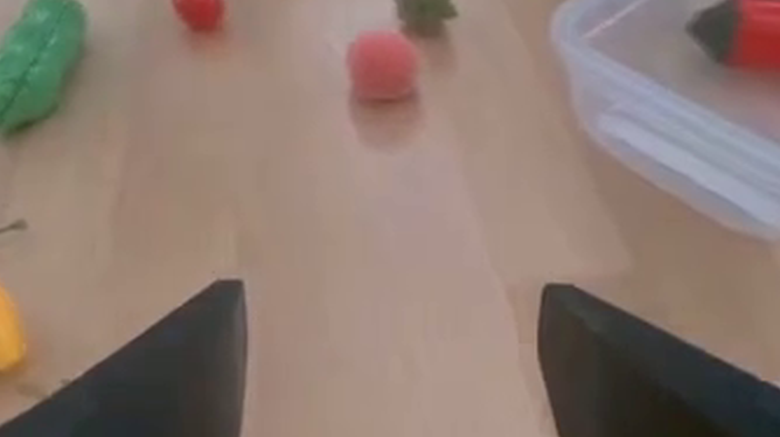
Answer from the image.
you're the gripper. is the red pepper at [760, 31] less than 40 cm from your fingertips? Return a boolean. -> true
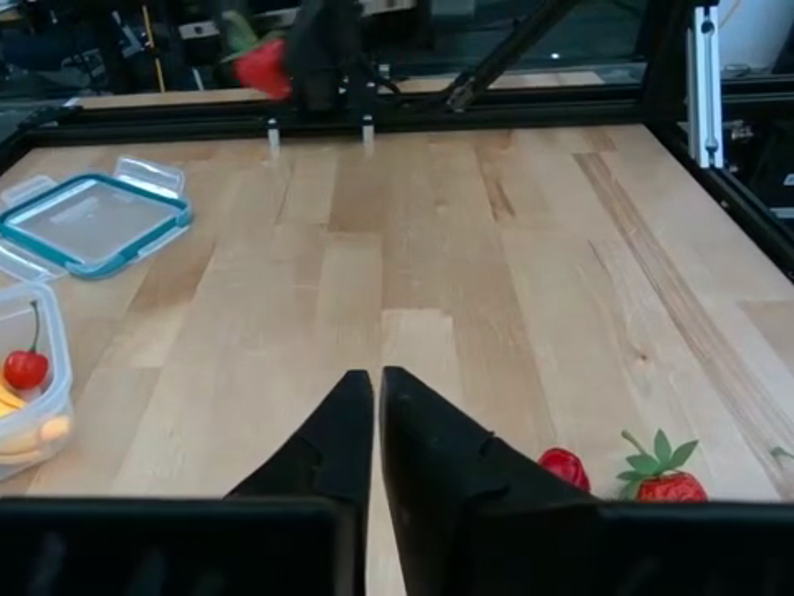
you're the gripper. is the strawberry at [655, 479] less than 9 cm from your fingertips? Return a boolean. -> false
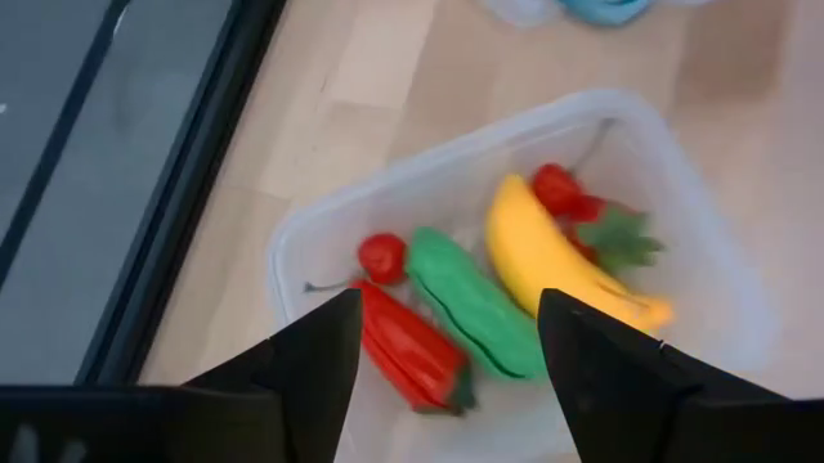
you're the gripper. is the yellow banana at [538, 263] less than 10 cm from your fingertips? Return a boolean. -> true
